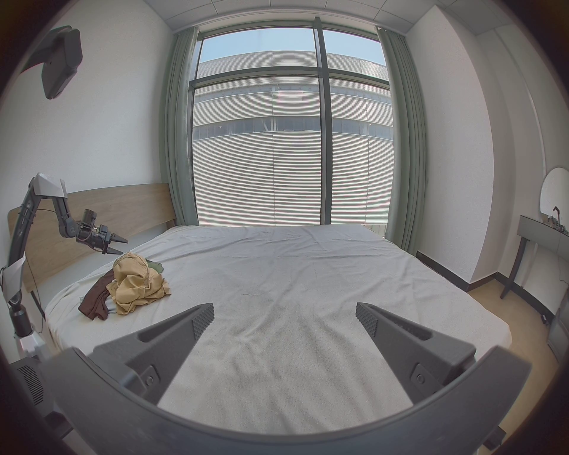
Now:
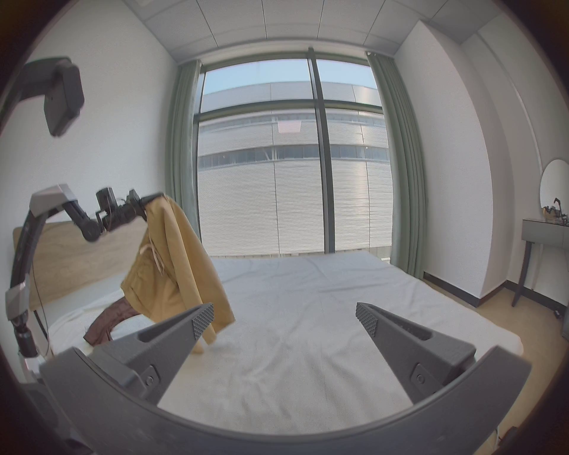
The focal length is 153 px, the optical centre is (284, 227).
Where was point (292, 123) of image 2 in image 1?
[294, 94]
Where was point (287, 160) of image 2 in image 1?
[286, 132]
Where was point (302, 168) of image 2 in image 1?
[301, 140]
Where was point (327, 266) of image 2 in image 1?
[322, 235]
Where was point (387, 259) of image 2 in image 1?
[382, 234]
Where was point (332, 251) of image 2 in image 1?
[328, 224]
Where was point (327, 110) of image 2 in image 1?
[332, 82]
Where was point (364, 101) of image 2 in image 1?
[371, 74]
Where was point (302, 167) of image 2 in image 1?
[301, 140]
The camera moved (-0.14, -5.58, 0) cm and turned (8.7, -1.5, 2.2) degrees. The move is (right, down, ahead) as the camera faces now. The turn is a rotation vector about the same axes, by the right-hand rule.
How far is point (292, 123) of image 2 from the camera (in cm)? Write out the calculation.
Same point in image 1: (294, 94)
Lens distortion: too large to triangulate
Estimated depth ≈ 151.0 cm
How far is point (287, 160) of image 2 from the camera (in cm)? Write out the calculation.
Same point in image 1: (286, 132)
Lens distortion: too large to triangulate
Estimated depth ≈ 154.4 cm
